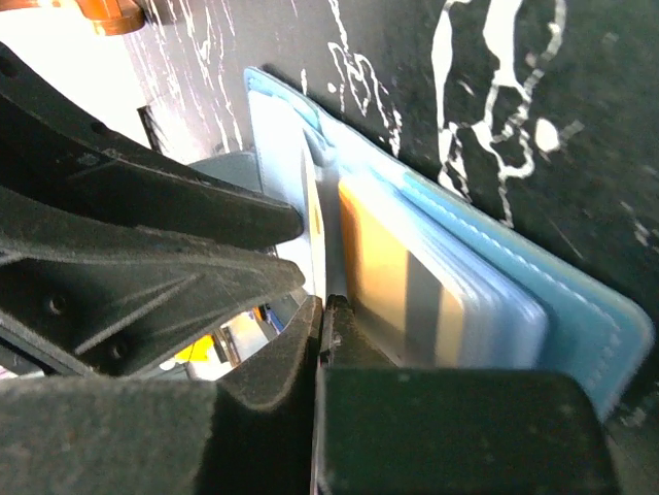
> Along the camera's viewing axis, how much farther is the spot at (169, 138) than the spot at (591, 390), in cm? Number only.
42.5
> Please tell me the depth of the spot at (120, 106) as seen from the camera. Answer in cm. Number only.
64.1
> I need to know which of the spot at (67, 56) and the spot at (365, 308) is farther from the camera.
spot at (67, 56)
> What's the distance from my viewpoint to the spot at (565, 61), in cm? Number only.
6.3
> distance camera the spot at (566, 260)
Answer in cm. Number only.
7.5
